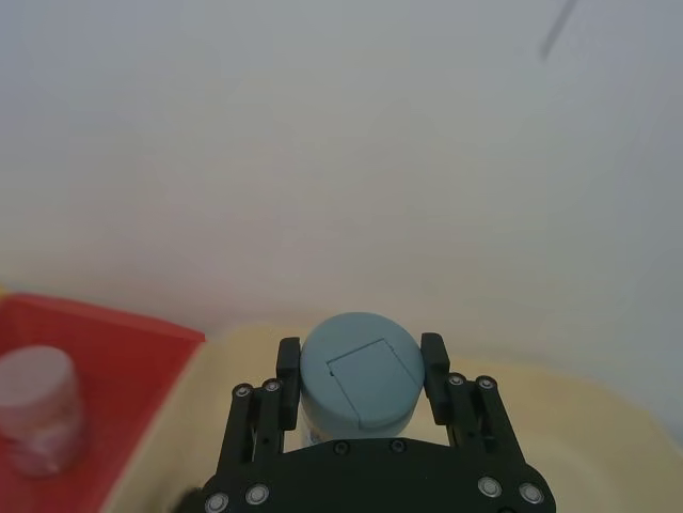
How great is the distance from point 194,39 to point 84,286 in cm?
29.3

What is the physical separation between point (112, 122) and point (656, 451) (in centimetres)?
53.1

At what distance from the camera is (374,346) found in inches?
6.25

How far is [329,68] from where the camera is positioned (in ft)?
0.960

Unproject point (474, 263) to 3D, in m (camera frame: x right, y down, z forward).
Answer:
(0.109, 0.006, 0.349)

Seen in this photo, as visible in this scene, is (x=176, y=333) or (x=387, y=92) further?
(x=176, y=333)

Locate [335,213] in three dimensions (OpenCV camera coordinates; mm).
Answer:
(-7, -36, 351)

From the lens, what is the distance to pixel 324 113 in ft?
1.017

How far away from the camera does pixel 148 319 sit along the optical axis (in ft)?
1.217

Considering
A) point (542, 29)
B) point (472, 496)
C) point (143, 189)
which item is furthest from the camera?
point (143, 189)

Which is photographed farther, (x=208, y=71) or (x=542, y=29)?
(x=208, y=71)

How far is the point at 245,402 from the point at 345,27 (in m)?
0.245

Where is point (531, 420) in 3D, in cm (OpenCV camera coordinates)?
(17.2, 15.0, 38.0)

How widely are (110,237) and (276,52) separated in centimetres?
24.9

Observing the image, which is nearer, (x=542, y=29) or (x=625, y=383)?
(x=542, y=29)

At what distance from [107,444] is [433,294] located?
0.292m

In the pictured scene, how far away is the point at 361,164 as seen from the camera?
324mm

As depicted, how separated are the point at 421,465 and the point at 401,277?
0.269 meters

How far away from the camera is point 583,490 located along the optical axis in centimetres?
35.7

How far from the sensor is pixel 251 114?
1.056 ft

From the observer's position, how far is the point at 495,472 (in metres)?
0.102

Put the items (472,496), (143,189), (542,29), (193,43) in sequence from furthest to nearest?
(143,189)
(193,43)
(542,29)
(472,496)

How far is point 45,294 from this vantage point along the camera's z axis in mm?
461
